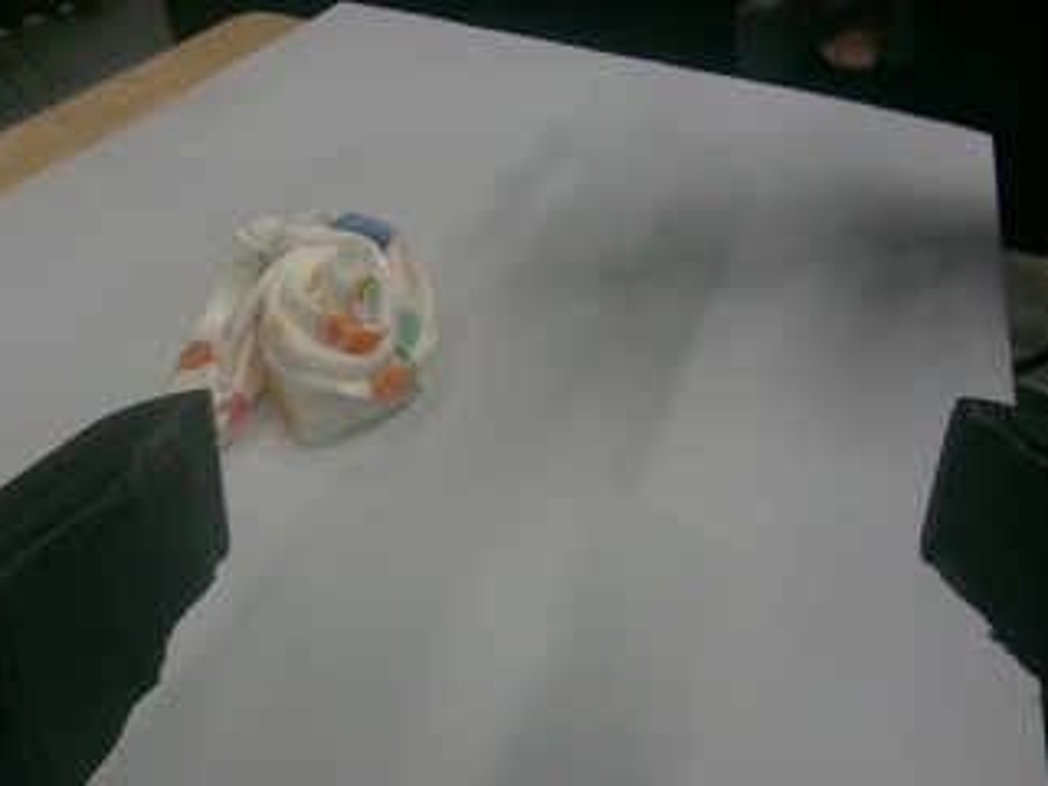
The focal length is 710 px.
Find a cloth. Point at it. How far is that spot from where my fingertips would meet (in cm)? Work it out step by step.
Where the fingertips would meet: pixel (568, 440), depth ≈ 11.4 cm
Cloth: pixel (316, 322), depth ≈ 25.2 cm
Forward = object depth − fingertip depth = 25.2 − 11.4 = 13.8 cm
Right of the fingertips ≈ -7.8 cm
Down from the fingertips ≈ -3.3 cm
Total distance = √(forward² + right² + down²) = √(13.8² + (-7.8)² + (-3.3)²) = 16.2 cm
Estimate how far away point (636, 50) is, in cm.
57.0
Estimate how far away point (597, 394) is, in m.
0.29
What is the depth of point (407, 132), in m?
0.44
